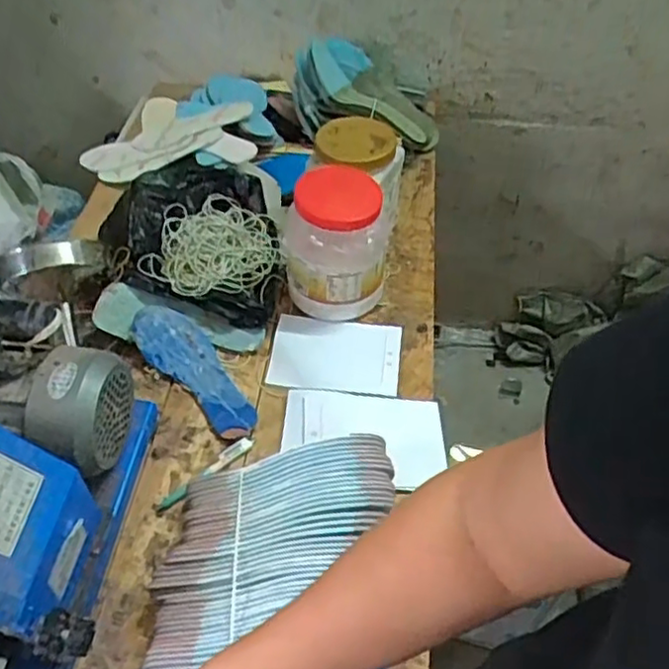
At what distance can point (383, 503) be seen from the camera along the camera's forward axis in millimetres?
716

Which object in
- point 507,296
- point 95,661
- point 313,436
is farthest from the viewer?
point 507,296

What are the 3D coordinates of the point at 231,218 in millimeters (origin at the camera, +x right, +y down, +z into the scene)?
(-161, -181, 1036)

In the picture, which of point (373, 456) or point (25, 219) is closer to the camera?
point (373, 456)

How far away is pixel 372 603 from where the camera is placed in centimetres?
40.3

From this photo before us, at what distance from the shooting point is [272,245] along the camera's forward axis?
102.2 centimetres

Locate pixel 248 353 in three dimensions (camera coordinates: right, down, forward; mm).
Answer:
(-120, 27, 928)

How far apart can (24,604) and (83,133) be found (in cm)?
127.0

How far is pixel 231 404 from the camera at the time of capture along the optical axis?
87.0 cm

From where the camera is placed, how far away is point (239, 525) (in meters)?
0.69

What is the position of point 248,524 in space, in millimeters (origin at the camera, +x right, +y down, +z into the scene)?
(-89, 197, 691)

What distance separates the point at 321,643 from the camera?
1.360 ft

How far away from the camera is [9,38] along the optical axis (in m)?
1.40

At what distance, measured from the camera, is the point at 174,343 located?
91.2 centimetres

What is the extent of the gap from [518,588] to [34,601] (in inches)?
16.55

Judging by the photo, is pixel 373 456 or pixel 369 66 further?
pixel 369 66

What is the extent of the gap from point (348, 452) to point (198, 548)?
186 mm

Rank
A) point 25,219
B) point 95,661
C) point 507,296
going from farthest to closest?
1. point 507,296
2. point 25,219
3. point 95,661

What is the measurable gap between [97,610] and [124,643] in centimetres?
4.9

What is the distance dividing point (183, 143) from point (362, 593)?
3.187 feet

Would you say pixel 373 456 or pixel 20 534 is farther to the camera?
pixel 373 456

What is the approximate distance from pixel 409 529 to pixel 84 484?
409mm

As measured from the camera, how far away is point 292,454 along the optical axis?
2.386 ft
